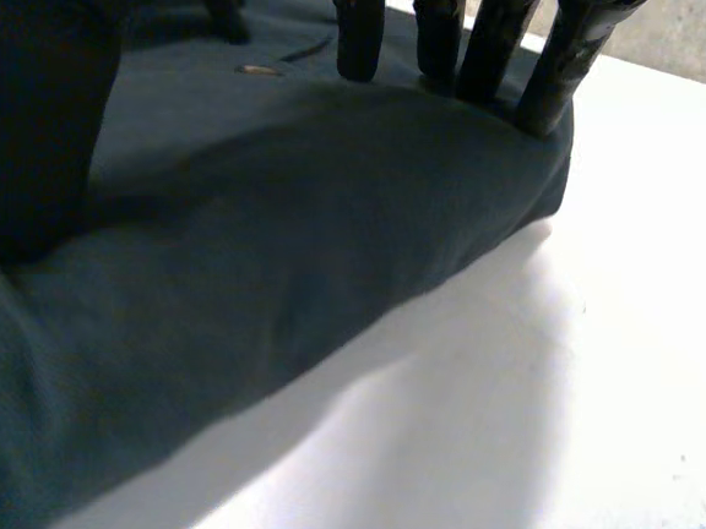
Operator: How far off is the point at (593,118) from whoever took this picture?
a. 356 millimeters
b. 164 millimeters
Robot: a
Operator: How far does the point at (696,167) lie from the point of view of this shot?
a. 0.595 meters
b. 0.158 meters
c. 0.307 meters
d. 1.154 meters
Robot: c
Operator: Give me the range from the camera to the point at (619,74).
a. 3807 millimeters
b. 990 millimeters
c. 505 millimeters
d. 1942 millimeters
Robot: c
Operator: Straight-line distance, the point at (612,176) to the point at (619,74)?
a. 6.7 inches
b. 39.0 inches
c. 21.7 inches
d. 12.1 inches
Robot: d
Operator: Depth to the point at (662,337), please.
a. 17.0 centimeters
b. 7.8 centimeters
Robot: a
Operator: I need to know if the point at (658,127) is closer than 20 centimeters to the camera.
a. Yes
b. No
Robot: b
